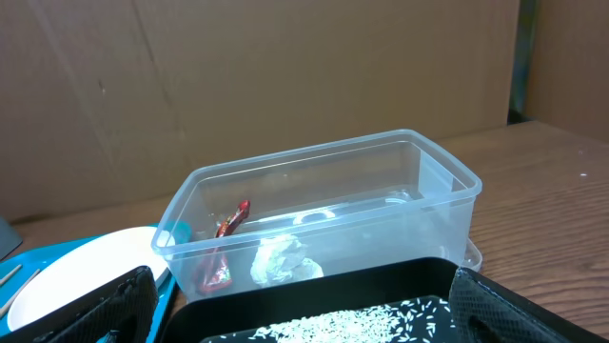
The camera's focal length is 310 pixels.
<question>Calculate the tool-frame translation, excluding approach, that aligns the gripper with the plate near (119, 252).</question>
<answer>Left by 0.268 m, down by 0.222 m.</answer>
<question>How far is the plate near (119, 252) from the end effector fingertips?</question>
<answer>0.449 m.</answer>
